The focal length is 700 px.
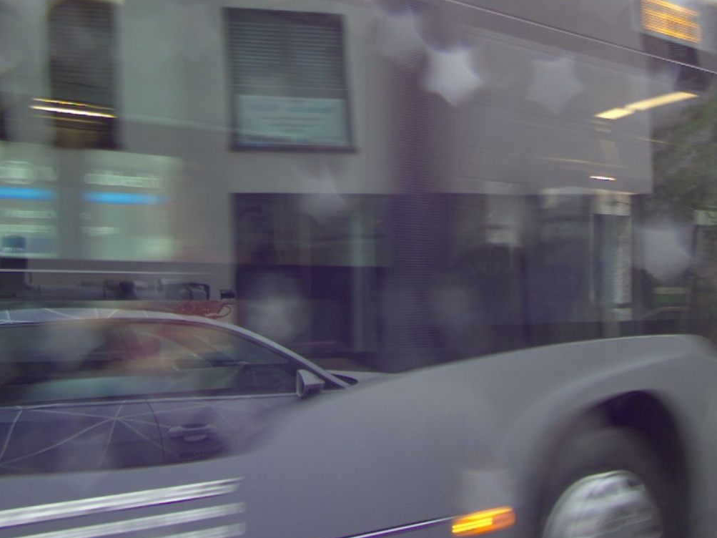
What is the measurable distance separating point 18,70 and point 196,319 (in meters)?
0.82

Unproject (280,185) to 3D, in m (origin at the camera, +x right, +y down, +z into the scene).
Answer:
(-0.25, -0.26, 2.31)

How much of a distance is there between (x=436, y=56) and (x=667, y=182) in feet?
16.4

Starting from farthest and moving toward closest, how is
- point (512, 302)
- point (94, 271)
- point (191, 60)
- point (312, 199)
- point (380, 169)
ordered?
point (512, 302), point (312, 199), point (380, 169), point (191, 60), point (94, 271)

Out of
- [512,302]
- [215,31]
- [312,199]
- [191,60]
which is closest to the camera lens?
[191,60]

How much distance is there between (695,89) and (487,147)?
2070 mm

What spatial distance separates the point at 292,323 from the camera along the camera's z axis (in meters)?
2.43

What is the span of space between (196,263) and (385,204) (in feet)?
1.97

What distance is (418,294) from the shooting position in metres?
2.22

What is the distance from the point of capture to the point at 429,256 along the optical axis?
7.47 feet

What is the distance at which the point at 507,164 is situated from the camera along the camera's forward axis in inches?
219

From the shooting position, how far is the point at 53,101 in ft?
5.49

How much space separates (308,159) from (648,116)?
3.97 metres

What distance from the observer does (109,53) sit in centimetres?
188

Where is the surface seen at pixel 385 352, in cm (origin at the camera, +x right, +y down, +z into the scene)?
(8, 24, 214)

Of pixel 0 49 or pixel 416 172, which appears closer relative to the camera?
pixel 0 49

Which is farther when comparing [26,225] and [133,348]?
[133,348]

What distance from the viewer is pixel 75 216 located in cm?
168

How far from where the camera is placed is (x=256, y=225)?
214 centimetres

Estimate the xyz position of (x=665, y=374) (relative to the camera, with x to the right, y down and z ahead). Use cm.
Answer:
(122, 40, 282)

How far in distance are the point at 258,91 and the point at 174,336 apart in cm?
76

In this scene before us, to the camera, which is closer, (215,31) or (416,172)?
(215,31)

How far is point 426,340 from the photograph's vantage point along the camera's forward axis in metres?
2.16
